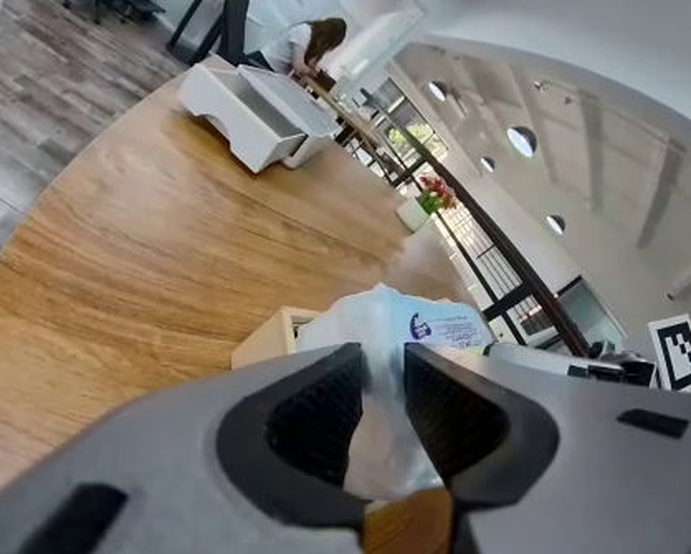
point column 569, row 250 camera range - 433.3 cm
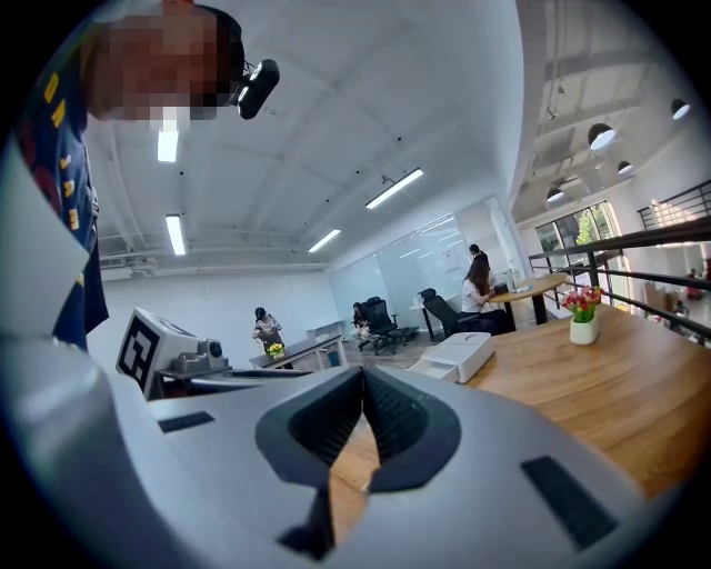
point column 408, row 237 camera range - 385.1 cm
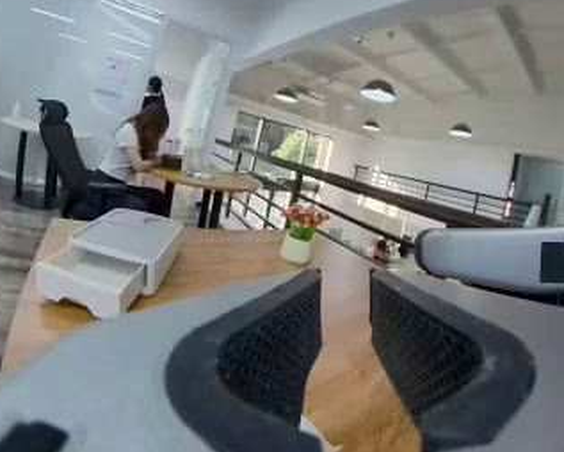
point column 499, row 68 camera range - 333.7 cm
